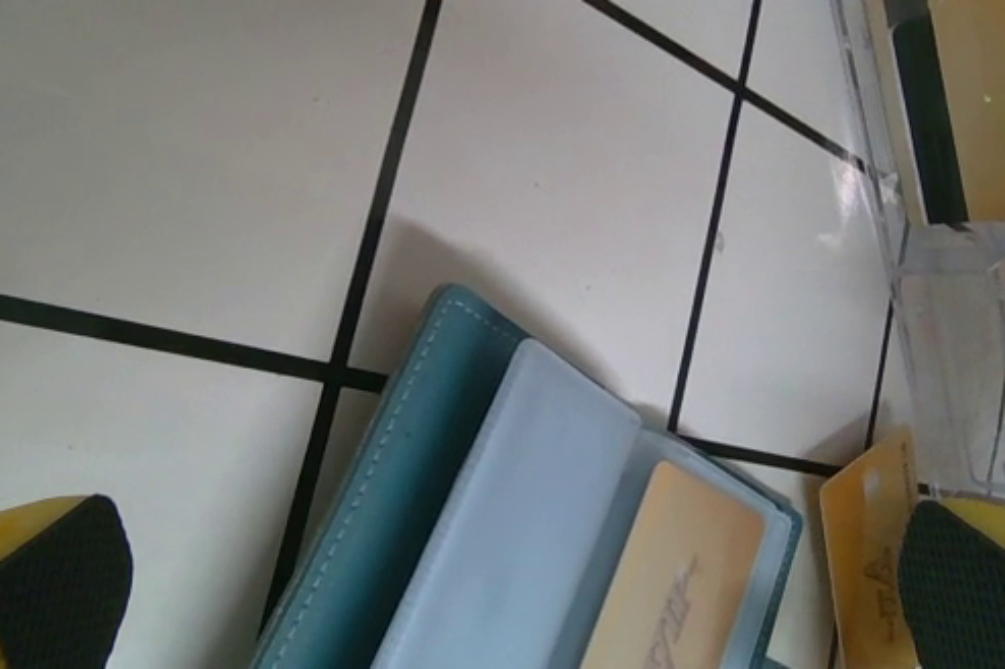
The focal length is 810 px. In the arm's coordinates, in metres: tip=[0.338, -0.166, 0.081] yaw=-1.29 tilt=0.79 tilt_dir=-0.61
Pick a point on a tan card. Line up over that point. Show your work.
Tan card: pixel (670, 606)
Spot straight below the gripper: (276, 425)
Offset right in the picture ≈ 0.095 m
Offset up in the picture ≈ -0.057 m
Picture right, in the arm's axes = (cos(yaw), sin(yaw)) = (cos(-1.29), sin(-1.29)) = (0.277, -0.961)
Picture up, in the arm's axes = (-sin(yaw), cos(yaw)) = (0.961, 0.277)
Move = offset right * picture right + offset up * picture up = 0.095 * (0.277, -0.961) + (-0.057) * (0.961, 0.277) = (-0.028, -0.107) m
Target = tip + move = (0.338, -0.166) + (-0.028, -0.107) = (0.310, -0.273) m
Distance to move = sqrt((-0.028)^2 + (-0.107)^2) = 0.111 m
Already lined up (within 0.02 m)? 0.111 >= 0.02, so no
